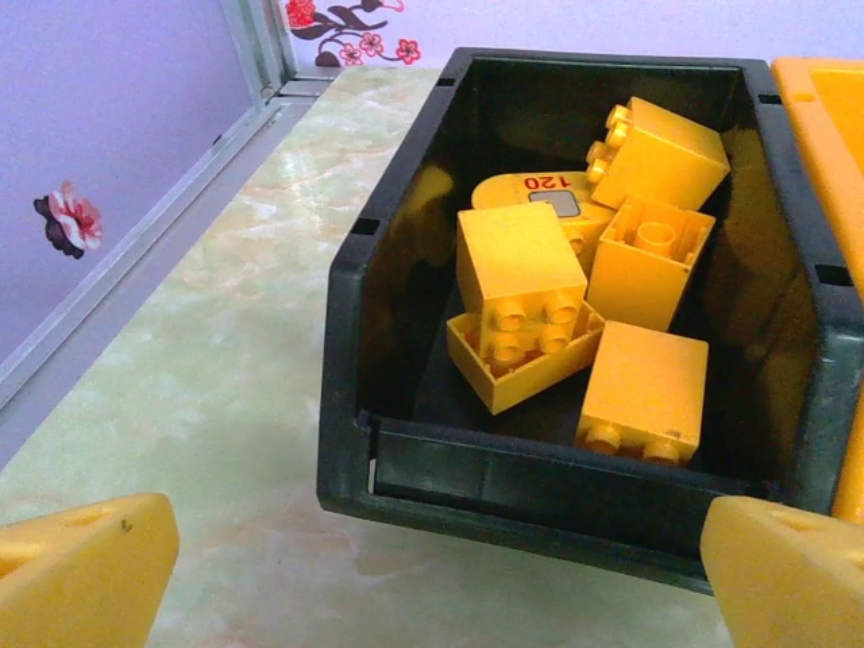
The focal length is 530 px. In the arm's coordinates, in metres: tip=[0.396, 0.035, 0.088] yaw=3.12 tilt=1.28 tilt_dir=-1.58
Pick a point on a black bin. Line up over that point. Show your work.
Black bin: pixel (415, 452)
Spot straight below the gripper: (450, 614)
Offset right in the picture ≈ -0.008 m
Offset up in the picture ≈ 0.026 m
Picture right, in the arm's axes = (cos(yaw), sin(yaw)) = (cos(3.12), sin(3.12)) = (-1.000, 0.022)
Picture up, in the arm's axes = (-sin(yaw), cos(yaw)) = (-0.022, -1.000)
Move = offset right * picture right + offset up * picture up = -0.008 * (-1.000, 0.022) + 0.026 * (-0.022, -1.000) = (0.007, -0.026) m
New position = tip + move = (0.396, 0.035) + (0.007, -0.026) = (0.403, 0.009) m
Distance to move = sqrt(0.007^2 + (-0.026)^2) = 0.027 m
Lined up already (within 0.02 m)? 0.027 >= 0.02, so no
